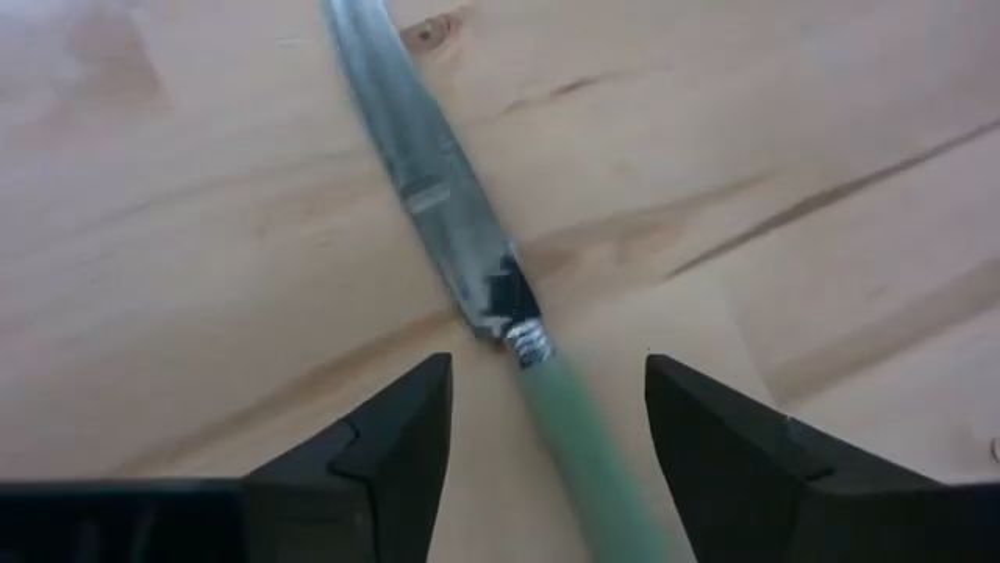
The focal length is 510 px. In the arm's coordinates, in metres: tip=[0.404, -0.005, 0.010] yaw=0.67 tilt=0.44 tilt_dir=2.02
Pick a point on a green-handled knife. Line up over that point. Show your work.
Green-handled knife: pixel (467, 282)
Going straight down, the gripper lands at: (538, 368)
Offset right in the picture ~ -0.017 m
Offset up in the picture ~ 0.021 m
Picture right, in the arm's axes = (cos(yaw), sin(yaw)) = (cos(0.67), sin(0.67)) = (0.784, 0.621)
Picture up, in the arm's axes = (-sin(yaw), cos(yaw)) = (-0.621, 0.784)
Move = offset right * picture right + offset up * picture up = -0.017 * (0.784, 0.621) + 0.021 * (-0.621, 0.784) = (-0.026, 0.006) m
New position = tip + move = (0.404, -0.005) + (-0.026, 0.006) = (0.378, 0.001) m
Distance to move = sqrt((-0.026)**2 + 0.006**2) = 0.027 m
Already lined up (within 0.02 m)? 0.027 >= 0.02, so no
